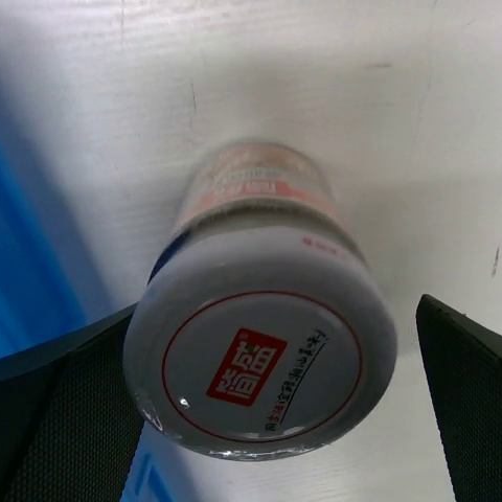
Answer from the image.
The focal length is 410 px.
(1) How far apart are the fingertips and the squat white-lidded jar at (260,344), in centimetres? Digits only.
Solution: 6.3
